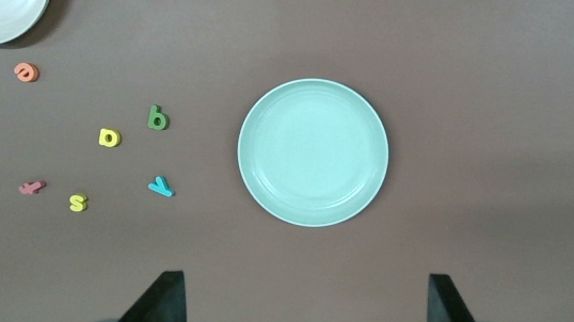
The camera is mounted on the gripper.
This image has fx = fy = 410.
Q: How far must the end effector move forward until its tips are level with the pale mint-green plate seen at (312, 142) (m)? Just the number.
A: 0.400
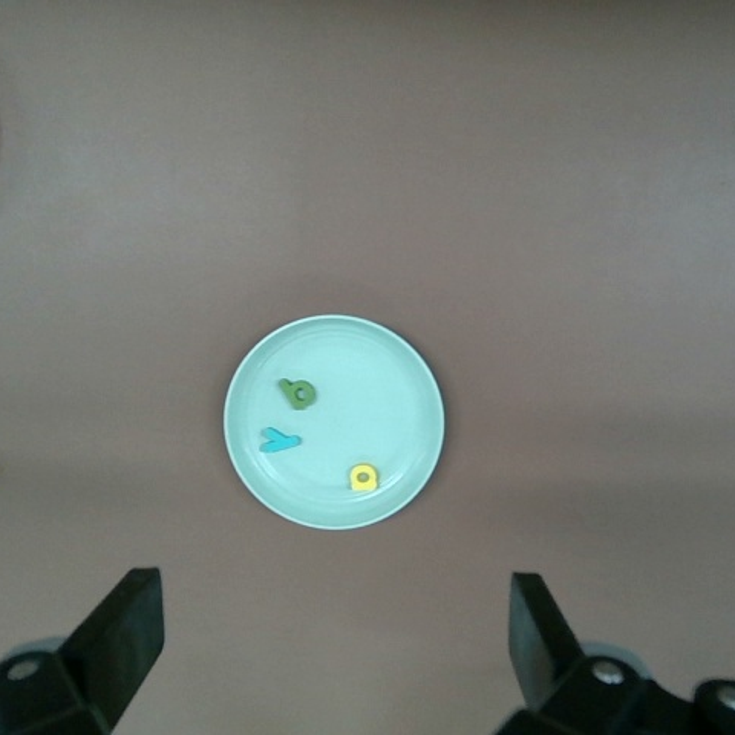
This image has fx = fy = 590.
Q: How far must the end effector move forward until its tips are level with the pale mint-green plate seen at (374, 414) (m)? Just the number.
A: 0.388
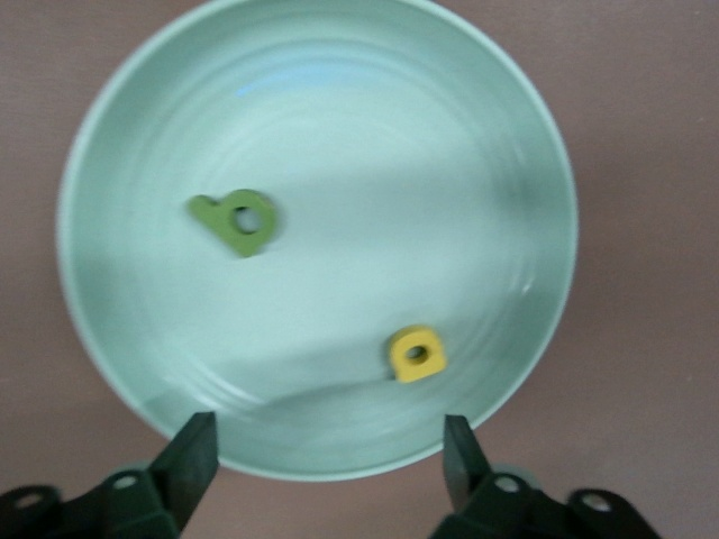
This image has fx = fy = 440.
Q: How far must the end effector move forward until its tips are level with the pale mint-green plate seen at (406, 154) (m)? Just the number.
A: 0.029
